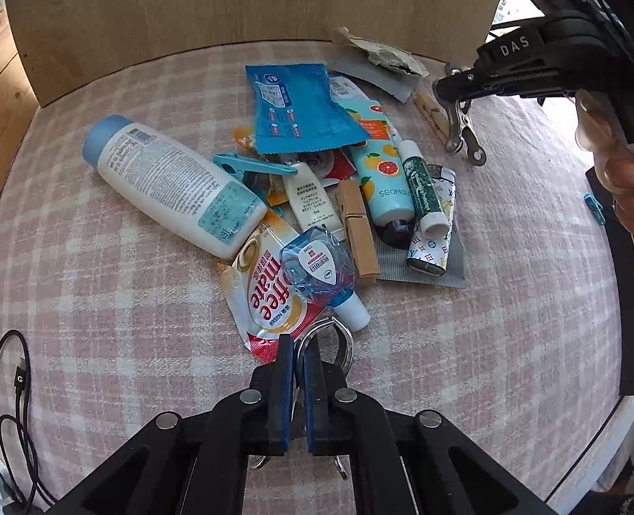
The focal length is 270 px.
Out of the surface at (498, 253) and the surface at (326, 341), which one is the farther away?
The surface at (498, 253).
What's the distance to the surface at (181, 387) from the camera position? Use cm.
13.0 cm.
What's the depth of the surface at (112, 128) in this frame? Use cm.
13.7 cm.
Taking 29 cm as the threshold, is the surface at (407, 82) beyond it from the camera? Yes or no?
No.
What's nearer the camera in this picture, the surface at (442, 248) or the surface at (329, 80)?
The surface at (442, 248).
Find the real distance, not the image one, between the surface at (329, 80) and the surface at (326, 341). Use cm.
20.5 cm.
